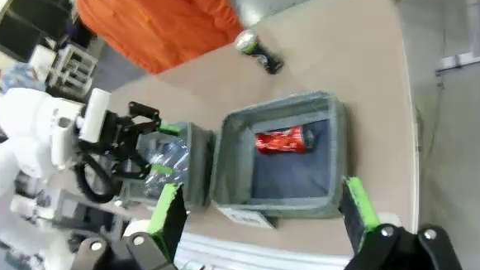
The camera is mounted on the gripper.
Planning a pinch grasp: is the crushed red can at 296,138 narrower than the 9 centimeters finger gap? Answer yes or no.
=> yes
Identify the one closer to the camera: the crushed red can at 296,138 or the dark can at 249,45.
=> the crushed red can
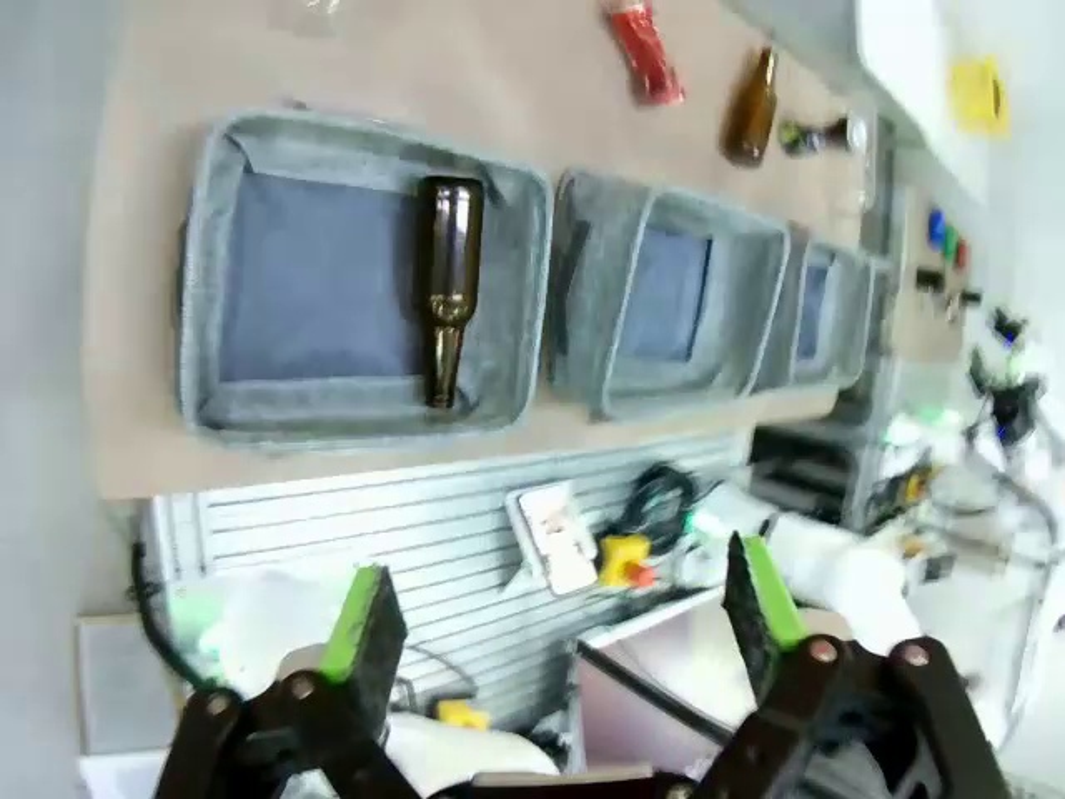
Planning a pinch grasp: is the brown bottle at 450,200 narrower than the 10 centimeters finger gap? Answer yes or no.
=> yes
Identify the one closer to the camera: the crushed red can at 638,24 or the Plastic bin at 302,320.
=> the Plastic bin
